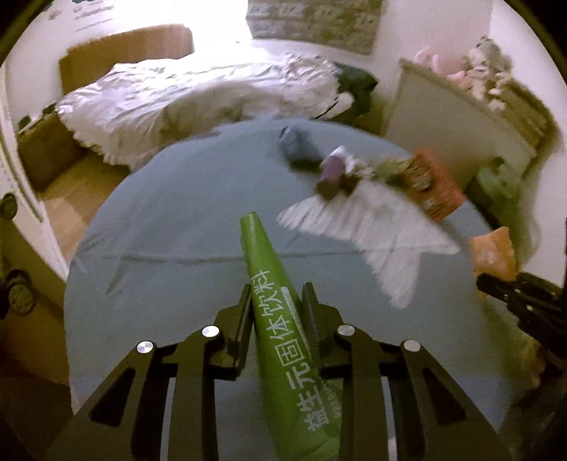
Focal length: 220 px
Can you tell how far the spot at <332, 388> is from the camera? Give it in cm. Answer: 6.6 cm
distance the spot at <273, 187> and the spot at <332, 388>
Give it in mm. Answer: 202 mm
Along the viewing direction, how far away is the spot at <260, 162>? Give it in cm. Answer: 25.8 cm
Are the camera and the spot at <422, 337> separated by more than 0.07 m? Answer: yes
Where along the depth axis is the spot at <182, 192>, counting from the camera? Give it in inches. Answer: 8.2 in
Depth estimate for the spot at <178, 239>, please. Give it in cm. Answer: 17.3 cm
